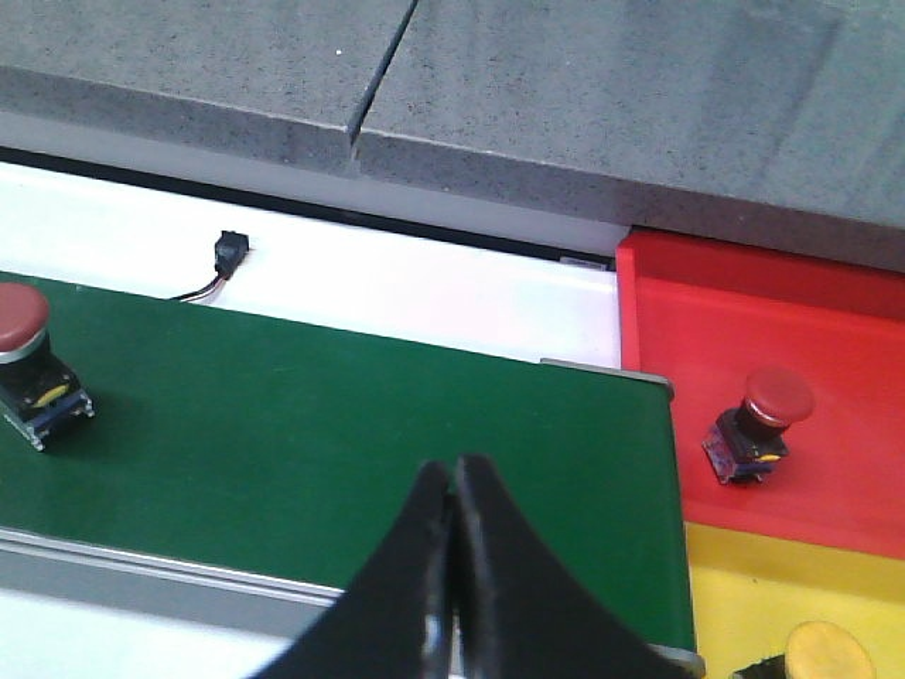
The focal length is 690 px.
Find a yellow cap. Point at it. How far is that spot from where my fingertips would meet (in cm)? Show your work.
Where the fingertips would meet: pixel (466, 514), depth ≈ 11.7 cm
Yellow cap: pixel (827, 654), depth ≈ 29.8 cm
Ahead = object depth - fingertip depth = 29.8 - 11.7 = 18.1 cm
Right of the fingertips ≈ 15.8 cm
Down from the fingertips ≈ 10.9 cm
Total distance = √(ahead² + right² + down²) = √(18.1² + 15.8² + 10.9²) = 26.4 cm
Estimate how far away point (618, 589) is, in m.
0.32
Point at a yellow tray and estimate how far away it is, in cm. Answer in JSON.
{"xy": [762, 596], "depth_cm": 39.3}
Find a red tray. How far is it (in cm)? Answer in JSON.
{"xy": [792, 326], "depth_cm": 54.8}
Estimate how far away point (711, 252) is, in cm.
53.8
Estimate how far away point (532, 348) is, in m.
0.50
